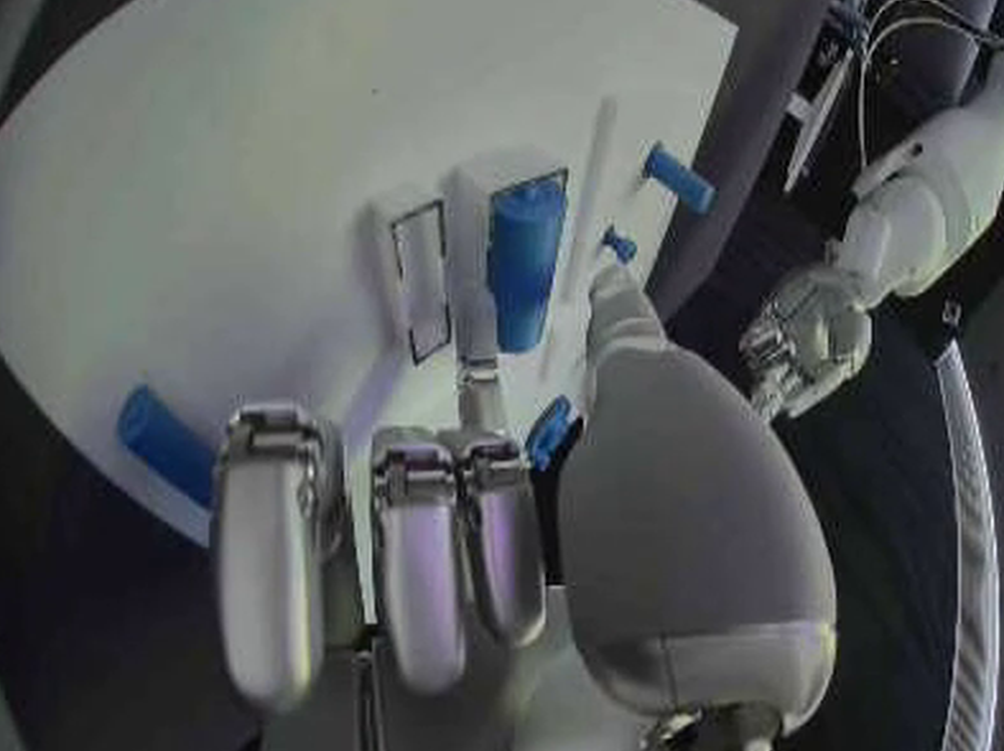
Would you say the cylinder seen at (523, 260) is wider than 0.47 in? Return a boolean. true
